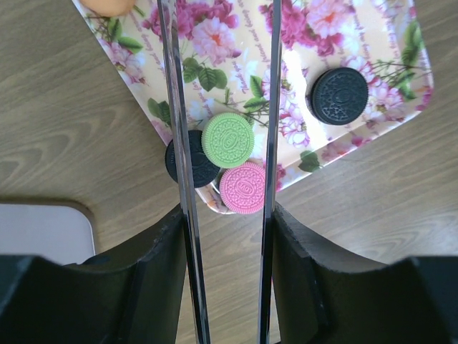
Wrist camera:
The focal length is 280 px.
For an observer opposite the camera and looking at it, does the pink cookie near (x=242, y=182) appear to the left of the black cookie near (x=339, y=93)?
no
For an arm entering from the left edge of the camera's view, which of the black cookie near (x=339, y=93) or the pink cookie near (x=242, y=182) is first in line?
the pink cookie
